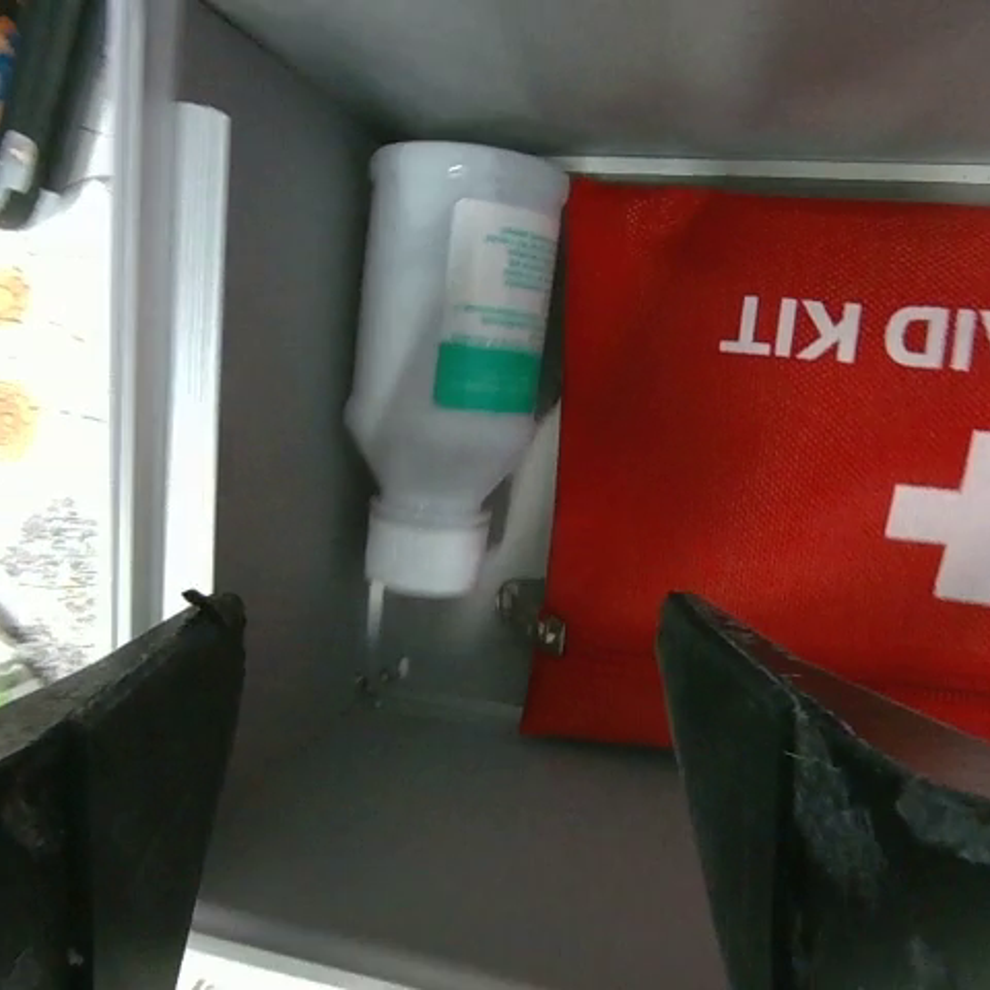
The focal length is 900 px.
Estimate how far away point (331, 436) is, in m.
0.205
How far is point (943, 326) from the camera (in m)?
0.178
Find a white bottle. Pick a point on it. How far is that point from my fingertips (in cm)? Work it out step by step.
Where the fingertips would meet: at (449, 615), depth ≈ 14.9 cm
White bottle: at (467, 201), depth ≈ 18.8 cm
Forward = object depth − fingertip depth = 18.8 − 14.9 = 3.9 cm
Right of the fingertips ≈ 0.4 cm
Down from the fingertips ≈ -8.2 cm
Distance = √(forward² + right² + down²) = √(3.9² + 0.4² + (-8.2)²) = 9.1 cm
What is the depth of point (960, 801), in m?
0.064
